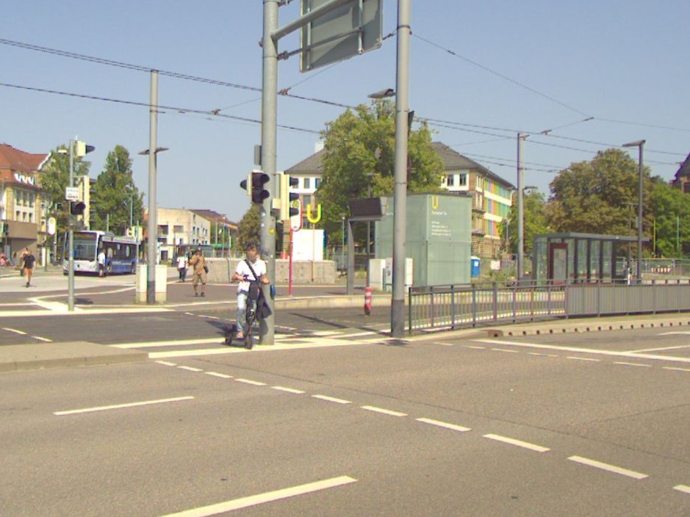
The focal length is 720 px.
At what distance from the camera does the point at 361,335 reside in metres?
13.8

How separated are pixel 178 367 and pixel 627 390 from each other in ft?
16.3

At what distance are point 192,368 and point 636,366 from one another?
5905 millimetres

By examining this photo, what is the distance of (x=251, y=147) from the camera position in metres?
12.9

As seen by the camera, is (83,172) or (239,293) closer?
(239,293)

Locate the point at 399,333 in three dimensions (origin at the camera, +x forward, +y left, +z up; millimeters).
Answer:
(14401, -987, -1391)

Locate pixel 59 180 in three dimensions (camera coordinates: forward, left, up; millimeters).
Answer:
(19029, 7883, 2078)

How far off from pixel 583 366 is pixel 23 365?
7330 mm

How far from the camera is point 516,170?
1431 inches

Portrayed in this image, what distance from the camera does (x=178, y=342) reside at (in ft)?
39.4

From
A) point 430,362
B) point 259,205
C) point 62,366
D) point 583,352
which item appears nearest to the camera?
point 62,366

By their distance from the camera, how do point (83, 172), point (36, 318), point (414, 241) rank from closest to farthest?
point (36, 318) < point (83, 172) < point (414, 241)

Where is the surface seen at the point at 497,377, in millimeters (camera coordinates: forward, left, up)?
(8882, -1714, -1327)

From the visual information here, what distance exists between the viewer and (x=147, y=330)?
47.1 feet

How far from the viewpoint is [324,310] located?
68.9 feet

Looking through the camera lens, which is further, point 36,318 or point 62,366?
point 36,318

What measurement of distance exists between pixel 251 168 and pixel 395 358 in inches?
166

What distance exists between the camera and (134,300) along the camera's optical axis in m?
21.2

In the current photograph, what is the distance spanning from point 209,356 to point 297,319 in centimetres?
755

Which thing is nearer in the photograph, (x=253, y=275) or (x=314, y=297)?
(x=253, y=275)

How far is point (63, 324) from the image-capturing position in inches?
583

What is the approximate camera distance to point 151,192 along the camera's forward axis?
2265cm

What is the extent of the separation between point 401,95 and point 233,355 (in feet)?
22.9
